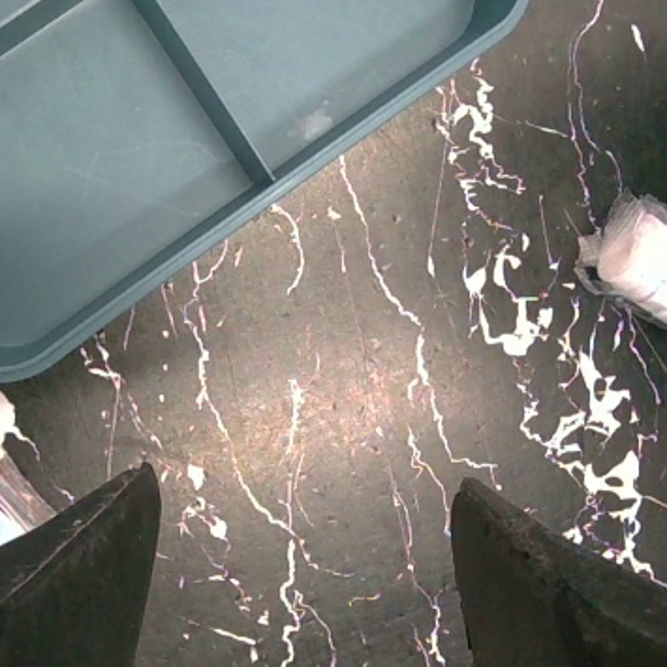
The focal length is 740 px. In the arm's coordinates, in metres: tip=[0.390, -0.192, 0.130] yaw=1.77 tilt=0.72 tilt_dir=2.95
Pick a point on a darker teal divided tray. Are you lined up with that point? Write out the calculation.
Darker teal divided tray: pixel (15, 126)
Spot straight below the gripper: (205, 386)
Error right in the image ≈ -0.054 m
Error up in the image ≈ 0.082 m
Image right, in the arm's axes = (cos(yaw), sin(yaw)) = (cos(1.77), sin(1.77)) = (-0.198, 0.980)
Image up, in the arm's axes = (-sin(yaw), cos(yaw)) = (-0.980, -0.198)
Move = error right · image right + error up · image up = -0.054 · (-0.198, 0.980) + 0.082 · (-0.980, -0.198) = (-0.070, -0.069) m
Target = tip + move = (0.390, -0.192) + (-0.070, -0.069) = (0.320, -0.261) m
Distance to move = √((-0.070)² + (-0.069)²) = 0.098 m
Lined up (within 0.02 m)? 0.098 ≥ 0.02, so no
